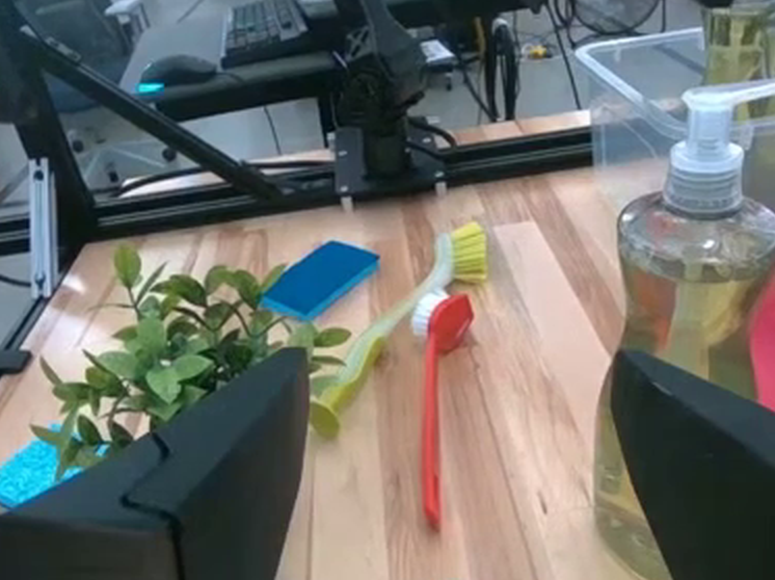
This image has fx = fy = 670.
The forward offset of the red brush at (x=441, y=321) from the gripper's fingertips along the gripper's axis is 38 centimeters.
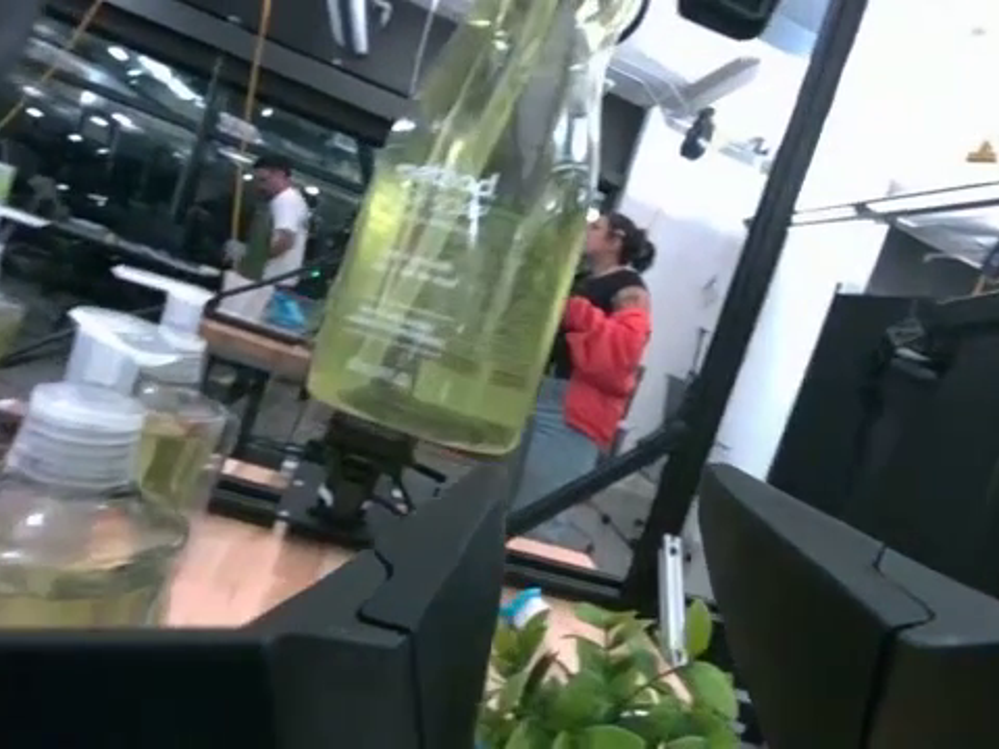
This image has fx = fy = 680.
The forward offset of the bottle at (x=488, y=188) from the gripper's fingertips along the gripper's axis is 11 centimeters.
